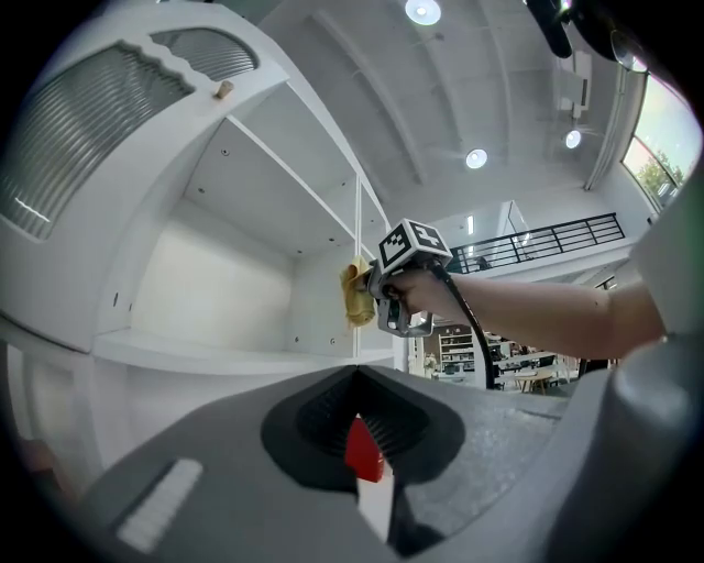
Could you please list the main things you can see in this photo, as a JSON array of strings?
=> ["white cabinet", "yellow cloth", "hand-held gripper", "person's arm", "black cable", "ceiling lights", "railing", "window", "shelves", "table"]
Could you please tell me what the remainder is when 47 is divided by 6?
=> The remainder is 5, since 6 times 7 is 42.
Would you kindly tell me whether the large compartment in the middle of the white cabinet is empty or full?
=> It is empty.
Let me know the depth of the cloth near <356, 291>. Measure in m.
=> 0.353
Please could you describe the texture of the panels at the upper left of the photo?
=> Ribbed, with wavy parallel lines
